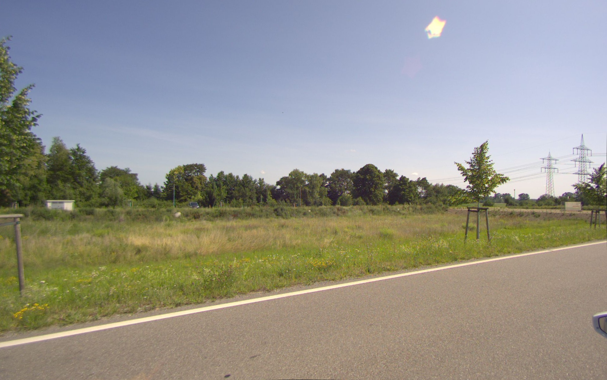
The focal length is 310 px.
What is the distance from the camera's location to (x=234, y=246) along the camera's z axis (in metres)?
21.6

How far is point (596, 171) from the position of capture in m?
18.8

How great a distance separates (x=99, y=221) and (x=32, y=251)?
1829 centimetres

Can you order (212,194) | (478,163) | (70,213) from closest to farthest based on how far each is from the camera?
(478,163)
(70,213)
(212,194)

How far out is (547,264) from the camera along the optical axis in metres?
6.73

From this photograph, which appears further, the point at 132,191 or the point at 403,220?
the point at 132,191

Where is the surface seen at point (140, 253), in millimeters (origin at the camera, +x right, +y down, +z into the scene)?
(-9992, 3567, 18806)

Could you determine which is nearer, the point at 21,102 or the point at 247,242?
the point at 21,102

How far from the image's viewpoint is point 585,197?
1850cm

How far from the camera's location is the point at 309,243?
969 inches

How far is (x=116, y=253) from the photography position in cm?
1763

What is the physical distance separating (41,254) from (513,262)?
73.3 feet

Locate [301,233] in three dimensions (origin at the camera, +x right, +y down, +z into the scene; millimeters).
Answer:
(-358, 3545, 27727)

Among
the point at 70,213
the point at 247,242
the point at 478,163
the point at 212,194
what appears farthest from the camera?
the point at 212,194

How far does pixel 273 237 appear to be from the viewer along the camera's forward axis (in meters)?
25.0

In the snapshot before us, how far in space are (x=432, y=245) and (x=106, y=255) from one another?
17533mm

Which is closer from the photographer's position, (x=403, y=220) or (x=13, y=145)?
(x=13, y=145)

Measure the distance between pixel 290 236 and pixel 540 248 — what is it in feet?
64.0

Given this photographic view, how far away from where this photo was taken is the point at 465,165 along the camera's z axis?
499 inches

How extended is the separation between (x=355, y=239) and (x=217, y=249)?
1157cm

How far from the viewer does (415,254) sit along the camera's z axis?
301 inches

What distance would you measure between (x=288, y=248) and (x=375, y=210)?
46501 mm

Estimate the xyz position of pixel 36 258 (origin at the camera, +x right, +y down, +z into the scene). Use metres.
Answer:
(-14.02, 3.30, 16.22)
